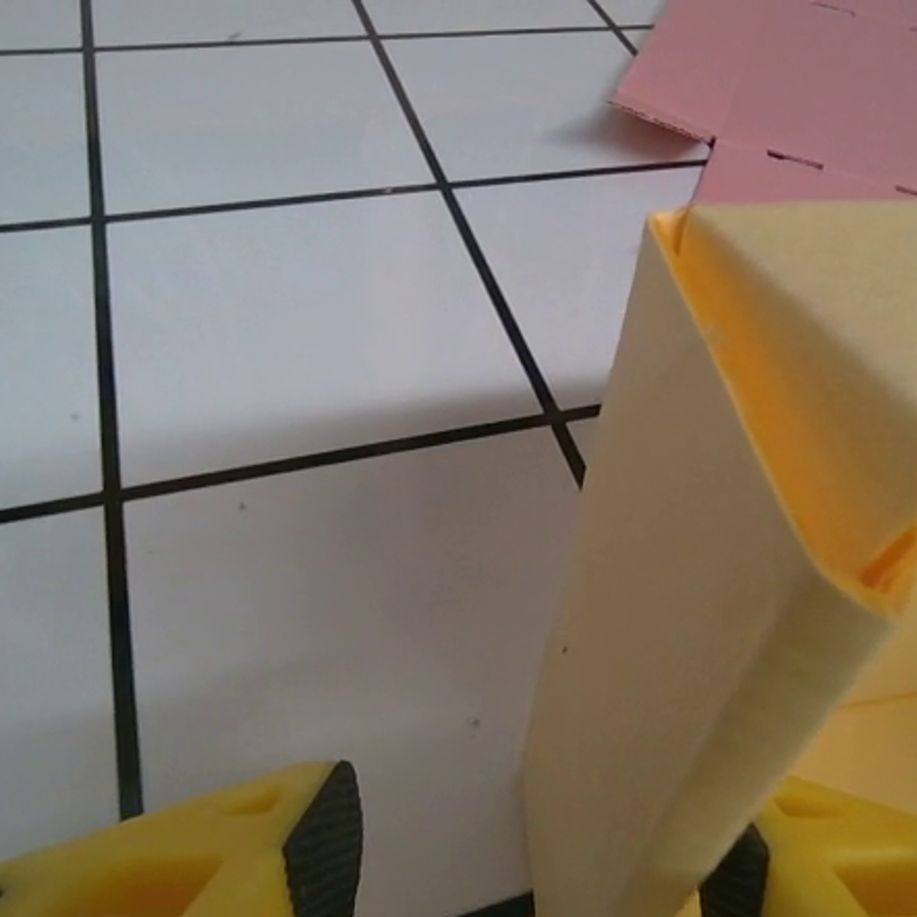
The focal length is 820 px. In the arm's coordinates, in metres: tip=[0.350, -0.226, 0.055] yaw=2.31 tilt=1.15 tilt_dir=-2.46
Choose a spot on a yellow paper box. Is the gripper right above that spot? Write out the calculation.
Yellow paper box: pixel (880, 548)
Spot straight below the gripper: (487, 906)
Offset right in the image ≈ 0.014 m
Offset up in the image ≈ -0.004 m
Image right, in the arm's axes = (cos(yaw), sin(yaw)) = (cos(2.31), sin(2.31)) = (-0.674, 0.739)
Image up, in the arm's axes = (-sin(yaw), cos(yaw)) = (-0.739, -0.674)
Move = offset right × image right + offset up × image up = 0.014 × (-0.674, 0.739) + (-0.004) × (-0.739, -0.674) = (-0.006, 0.013) m
New position = tip + move = (0.350, -0.226) + (-0.006, 0.013) = (0.344, -0.213) m
Distance to move = √((-0.006)² + 0.013²) = 0.014 m
Lined up (within 0.02 m)? 0.014 < 0.02, so yes
